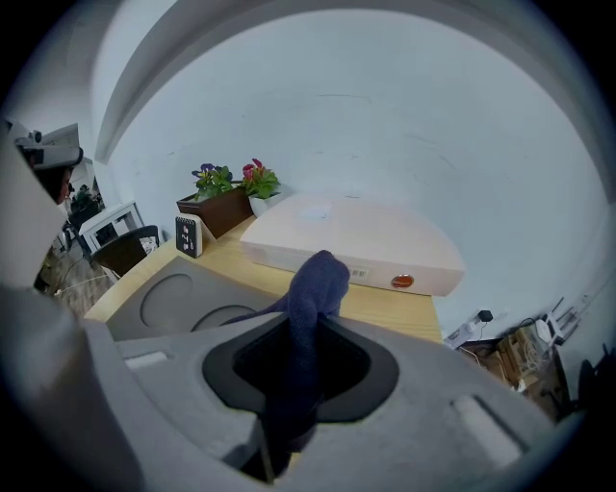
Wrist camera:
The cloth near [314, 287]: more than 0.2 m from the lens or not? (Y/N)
N
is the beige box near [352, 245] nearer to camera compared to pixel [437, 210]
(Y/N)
Y
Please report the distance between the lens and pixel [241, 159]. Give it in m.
0.391 m
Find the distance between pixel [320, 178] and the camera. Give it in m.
0.358 m
